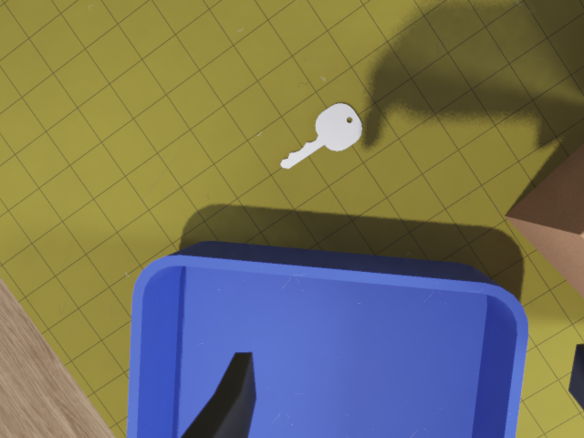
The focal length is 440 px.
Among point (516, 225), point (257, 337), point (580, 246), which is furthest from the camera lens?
point (257, 337)

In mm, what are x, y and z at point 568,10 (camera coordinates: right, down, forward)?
(172, -130, 261)

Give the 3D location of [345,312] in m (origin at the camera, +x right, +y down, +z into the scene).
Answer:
(0.036, 0.063, 0.295)

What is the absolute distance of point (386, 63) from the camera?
279 millimetres

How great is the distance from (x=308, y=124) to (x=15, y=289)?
0.24 meters

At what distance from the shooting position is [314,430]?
305mm

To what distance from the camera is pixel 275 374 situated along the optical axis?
30.5 cm

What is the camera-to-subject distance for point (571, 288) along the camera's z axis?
0.28 metres

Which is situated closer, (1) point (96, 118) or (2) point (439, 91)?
(2) point (439, 91)

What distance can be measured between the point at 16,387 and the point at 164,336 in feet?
3.35

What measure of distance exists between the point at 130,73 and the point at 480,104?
23.0cm

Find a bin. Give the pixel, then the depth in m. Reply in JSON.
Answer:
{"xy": [327, 343], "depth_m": 0.298}

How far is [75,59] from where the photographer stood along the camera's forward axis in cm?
30.8

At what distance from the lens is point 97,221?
12.44 inches

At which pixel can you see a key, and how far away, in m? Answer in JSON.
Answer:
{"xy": [330, 133], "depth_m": 0.285}

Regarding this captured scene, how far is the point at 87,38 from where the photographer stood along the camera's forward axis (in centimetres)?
30.5

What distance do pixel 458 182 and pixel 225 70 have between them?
0.553 ft

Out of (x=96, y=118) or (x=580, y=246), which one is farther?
(x=96, y=118)

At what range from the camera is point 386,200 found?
11.30 inches
